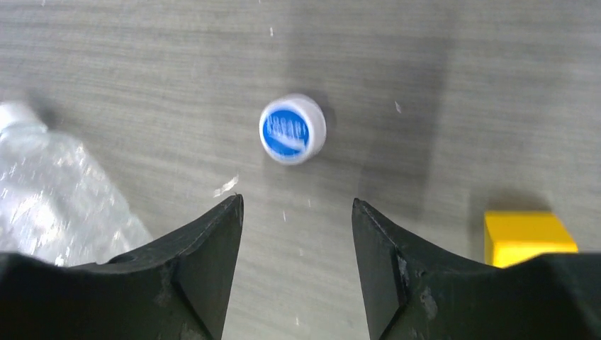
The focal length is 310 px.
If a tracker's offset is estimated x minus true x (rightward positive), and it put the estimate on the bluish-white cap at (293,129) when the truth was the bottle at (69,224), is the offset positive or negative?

positive

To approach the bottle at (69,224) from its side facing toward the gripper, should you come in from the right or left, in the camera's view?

right

